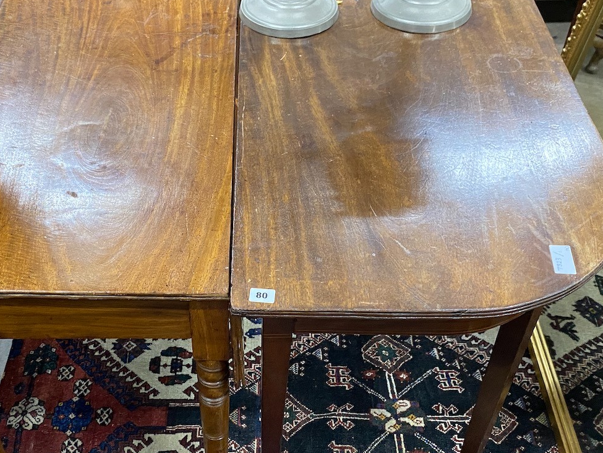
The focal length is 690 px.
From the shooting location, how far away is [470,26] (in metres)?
1.26

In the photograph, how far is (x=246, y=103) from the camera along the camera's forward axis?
1082mm

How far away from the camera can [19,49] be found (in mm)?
1179

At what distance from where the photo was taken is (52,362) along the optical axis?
1.58m

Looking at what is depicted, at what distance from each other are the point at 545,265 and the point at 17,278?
0.66 m

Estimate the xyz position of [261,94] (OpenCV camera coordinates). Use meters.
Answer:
(-0.06, -0.21, 1.10)

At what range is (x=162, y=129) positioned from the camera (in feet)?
3.49

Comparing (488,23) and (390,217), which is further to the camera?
(488,23)

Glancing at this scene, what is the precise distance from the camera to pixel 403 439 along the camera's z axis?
149 cm

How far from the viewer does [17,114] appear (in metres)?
1.05

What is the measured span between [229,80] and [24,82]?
1.12ft

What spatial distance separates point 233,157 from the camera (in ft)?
3.37

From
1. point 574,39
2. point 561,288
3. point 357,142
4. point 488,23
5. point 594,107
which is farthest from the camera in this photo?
point 594,107

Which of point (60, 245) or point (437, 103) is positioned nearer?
point (60, 245)

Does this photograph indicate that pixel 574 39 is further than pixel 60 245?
Yes

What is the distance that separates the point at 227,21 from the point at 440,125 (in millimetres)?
465

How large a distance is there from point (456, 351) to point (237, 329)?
25.5 inches

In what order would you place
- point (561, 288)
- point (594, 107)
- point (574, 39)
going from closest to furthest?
point (561, 288)
point (574, 39)
point (594, 107)

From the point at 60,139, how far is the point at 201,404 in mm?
466

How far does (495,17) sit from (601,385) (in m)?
0.86

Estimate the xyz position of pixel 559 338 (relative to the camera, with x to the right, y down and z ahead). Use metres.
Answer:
(0.62, 0.27, 1.72)

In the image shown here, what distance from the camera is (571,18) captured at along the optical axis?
115 inches

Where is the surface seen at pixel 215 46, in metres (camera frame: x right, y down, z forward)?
(-0.15, -0.32, 1.22)
